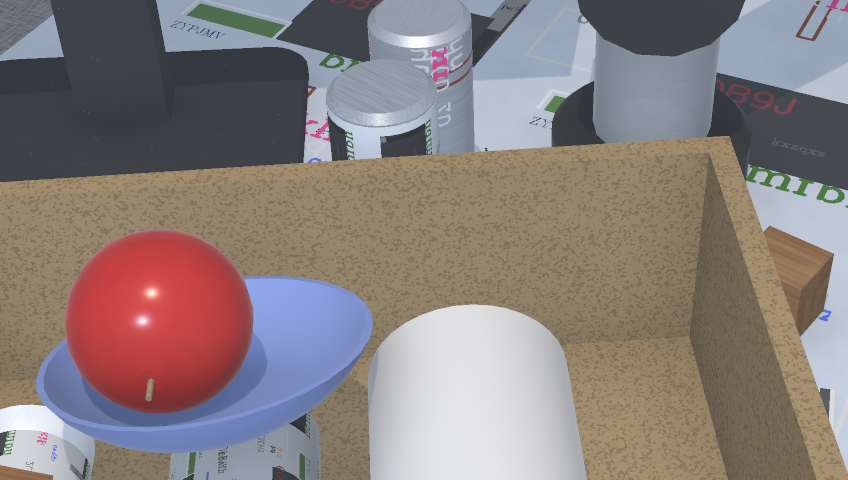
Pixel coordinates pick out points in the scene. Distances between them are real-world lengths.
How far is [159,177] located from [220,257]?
8.6 cm

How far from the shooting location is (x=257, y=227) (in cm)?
67.4

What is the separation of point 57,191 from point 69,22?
21.4 centimetres

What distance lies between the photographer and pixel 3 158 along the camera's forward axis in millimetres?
865

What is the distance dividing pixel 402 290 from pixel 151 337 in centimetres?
17.0

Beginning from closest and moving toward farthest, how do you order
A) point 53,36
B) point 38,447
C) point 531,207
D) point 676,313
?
1. point 38,447
2. point 531,207
3. point 676,313
4. point 53,36

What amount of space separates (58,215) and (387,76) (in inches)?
6.55

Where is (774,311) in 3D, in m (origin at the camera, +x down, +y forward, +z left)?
(0.029, 0.578, -0.140)

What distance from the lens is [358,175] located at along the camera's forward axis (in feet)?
2.15

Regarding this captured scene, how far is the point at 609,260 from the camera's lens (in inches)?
27.48

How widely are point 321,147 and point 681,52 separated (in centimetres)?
24.2

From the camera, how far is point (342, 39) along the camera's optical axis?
3.170 ft

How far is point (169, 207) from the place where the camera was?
66.3 cm

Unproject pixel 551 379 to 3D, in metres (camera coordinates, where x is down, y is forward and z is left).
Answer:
(0.057, 0.594, -0.052)

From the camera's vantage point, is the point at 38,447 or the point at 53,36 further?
the point at 53,36

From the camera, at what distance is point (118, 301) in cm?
56.5

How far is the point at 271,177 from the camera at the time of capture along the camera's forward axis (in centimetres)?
65.8

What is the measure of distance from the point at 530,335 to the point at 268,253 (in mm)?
146

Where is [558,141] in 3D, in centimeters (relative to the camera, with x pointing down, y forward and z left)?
(-5.6, 81.7, -7.6)

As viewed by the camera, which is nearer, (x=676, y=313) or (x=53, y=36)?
(x=676, y=313)

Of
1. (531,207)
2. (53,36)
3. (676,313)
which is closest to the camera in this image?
(531,207)

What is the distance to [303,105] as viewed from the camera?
35.21 inches

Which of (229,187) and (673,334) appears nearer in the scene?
(229,187)
